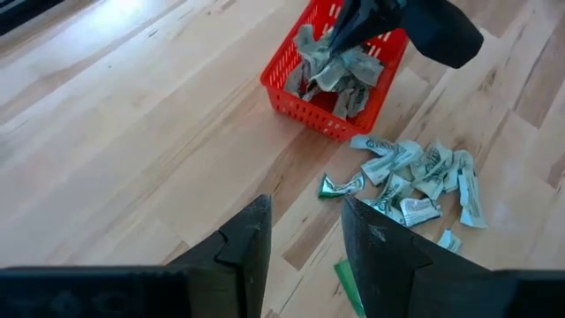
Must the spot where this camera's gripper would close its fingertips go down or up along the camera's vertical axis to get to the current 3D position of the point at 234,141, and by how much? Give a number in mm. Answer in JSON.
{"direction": "up", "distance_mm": 40}

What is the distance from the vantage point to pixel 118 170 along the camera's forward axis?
0.277m

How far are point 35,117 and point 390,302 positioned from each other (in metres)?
0.359

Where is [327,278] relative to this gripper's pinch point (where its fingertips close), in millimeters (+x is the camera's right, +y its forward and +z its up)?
(29, 155, -89)

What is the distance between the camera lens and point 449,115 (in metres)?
0.348

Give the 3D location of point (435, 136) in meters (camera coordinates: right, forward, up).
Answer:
(0.177, 0.333, 0.030)

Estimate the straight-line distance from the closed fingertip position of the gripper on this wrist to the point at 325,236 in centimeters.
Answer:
17.9

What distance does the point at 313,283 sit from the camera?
262mm

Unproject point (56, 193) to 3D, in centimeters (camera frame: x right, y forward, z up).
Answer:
(-21.1, 26.2, -2.9)

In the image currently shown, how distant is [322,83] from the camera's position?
0.295 m

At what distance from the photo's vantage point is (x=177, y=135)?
0.297 meters

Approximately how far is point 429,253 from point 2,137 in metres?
0.374

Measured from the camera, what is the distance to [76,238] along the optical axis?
251mm

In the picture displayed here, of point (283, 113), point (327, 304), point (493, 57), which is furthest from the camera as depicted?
point (493, 57)

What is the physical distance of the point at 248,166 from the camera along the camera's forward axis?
0.967ft

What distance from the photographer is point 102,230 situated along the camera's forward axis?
256 millimetres

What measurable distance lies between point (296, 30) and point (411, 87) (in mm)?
164

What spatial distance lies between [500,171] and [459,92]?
110mm

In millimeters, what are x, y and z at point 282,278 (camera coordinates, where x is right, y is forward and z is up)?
(-2, 260, -106)

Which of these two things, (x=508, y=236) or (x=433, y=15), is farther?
(x=508, y=236)

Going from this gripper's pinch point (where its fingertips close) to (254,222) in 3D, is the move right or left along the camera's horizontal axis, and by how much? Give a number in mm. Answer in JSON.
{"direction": "left", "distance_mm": 19}

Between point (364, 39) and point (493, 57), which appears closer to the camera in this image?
point (364, 39)

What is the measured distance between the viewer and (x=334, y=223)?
0.284 m

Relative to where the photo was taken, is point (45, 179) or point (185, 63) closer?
point (45, 179)

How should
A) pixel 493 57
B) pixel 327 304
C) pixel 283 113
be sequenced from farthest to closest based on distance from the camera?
pixel 493 57, pixel 283 113, pixel 327 304

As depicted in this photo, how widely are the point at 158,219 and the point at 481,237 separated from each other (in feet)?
1.070

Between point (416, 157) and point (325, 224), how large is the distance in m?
0.118
